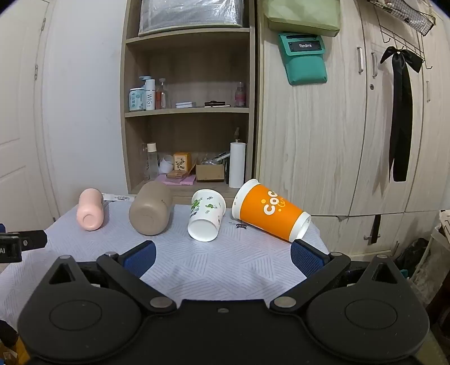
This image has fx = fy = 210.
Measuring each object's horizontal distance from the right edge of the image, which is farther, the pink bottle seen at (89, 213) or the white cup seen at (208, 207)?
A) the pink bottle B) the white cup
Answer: A
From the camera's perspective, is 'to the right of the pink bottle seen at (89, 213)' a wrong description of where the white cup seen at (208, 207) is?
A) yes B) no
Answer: B
